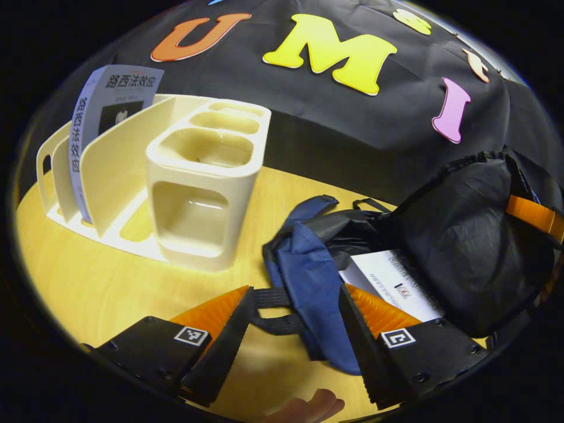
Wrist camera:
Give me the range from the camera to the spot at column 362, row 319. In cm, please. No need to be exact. 8
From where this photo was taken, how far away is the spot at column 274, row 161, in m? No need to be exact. 0.50
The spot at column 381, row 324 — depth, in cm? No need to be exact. 7
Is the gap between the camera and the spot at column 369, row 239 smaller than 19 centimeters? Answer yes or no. No.
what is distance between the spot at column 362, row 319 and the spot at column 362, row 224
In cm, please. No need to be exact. 22
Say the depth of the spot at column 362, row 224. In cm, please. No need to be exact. 28
